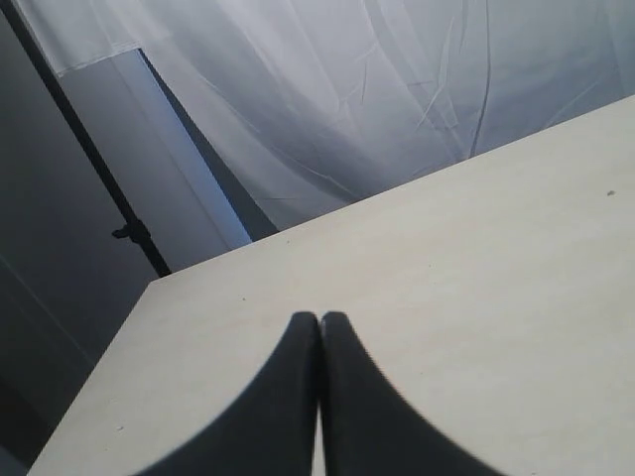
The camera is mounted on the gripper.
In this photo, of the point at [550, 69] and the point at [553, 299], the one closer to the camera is the point at [553, 299].
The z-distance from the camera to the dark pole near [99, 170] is 0.76 m.
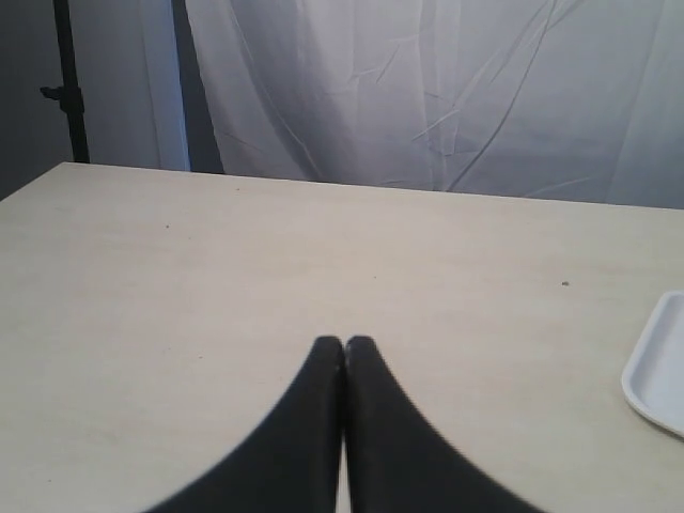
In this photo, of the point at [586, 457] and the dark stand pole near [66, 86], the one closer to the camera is the point at [586, 457].
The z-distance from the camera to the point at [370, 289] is 0.47 m.
